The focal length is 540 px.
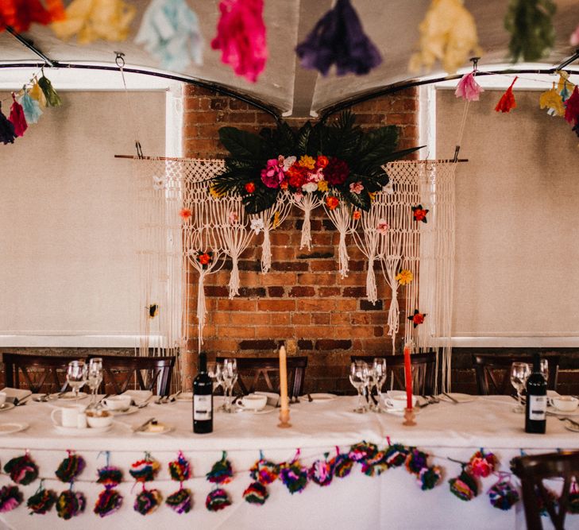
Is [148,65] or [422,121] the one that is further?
[422,121]

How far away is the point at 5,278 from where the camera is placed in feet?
11.6

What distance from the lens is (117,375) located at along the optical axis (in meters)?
3.51

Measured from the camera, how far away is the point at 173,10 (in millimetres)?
1337

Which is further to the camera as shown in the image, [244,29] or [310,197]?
[310,197]

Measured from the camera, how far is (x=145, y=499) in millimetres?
1808

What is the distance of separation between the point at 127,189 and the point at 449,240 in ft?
6.90

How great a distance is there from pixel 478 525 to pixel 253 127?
2531 millimetres

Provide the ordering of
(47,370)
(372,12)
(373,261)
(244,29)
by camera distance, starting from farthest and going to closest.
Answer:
(373,261) → (47,370) → (372,12) → (244,29)

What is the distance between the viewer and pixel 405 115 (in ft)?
11.3

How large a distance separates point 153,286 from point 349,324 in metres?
1.26

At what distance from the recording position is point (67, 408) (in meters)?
2.16

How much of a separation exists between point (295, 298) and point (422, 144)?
1.30 meters

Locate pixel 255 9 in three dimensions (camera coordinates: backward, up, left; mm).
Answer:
(-1291, 613, 82)

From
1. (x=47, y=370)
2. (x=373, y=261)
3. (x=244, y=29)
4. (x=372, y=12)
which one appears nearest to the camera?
(x=244, y=29)

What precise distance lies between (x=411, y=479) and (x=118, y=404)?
121 centimetres

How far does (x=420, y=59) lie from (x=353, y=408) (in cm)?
147

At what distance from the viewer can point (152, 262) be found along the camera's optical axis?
11.0ft

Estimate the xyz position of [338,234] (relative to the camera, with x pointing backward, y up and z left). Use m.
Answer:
(-3.42, 0.19, -0.31)

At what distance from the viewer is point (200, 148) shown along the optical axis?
135 inches

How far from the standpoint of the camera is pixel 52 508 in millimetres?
1824

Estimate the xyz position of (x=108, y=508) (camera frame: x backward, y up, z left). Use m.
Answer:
(-1.80, -0.82, 0.61)
